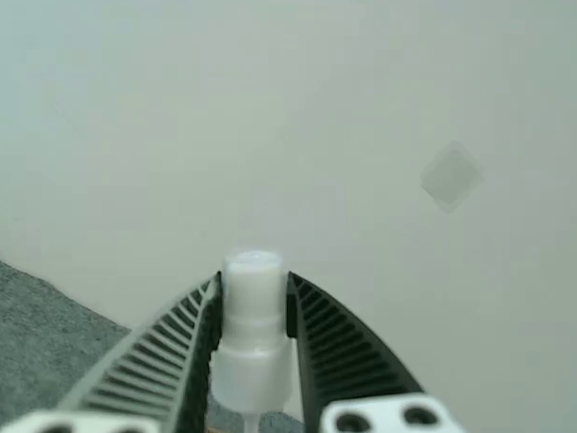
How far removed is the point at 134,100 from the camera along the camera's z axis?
431 millimetres

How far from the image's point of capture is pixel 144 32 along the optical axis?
1.361 ft

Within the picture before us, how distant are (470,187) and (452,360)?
234mm

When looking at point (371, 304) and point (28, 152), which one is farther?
point (371, 304)

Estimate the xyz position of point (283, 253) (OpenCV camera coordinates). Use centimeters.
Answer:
(-0.6, 4.4, 49.7)

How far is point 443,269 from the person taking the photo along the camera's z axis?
525mm

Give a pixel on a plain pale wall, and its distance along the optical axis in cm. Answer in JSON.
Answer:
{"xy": [283, 102], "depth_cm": 44.9}

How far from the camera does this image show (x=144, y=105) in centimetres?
43.4

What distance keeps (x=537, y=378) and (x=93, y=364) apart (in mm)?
569

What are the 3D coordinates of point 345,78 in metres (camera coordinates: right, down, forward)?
(0.060, -0.145, 0.450)

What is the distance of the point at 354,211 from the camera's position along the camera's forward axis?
49.2 cm

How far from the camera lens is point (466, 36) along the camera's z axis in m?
0.46

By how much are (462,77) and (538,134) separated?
11.7cm

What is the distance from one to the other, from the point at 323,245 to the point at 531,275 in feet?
0.89

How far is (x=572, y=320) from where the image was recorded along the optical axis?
0.57m

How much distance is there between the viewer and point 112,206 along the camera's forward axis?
460 mm
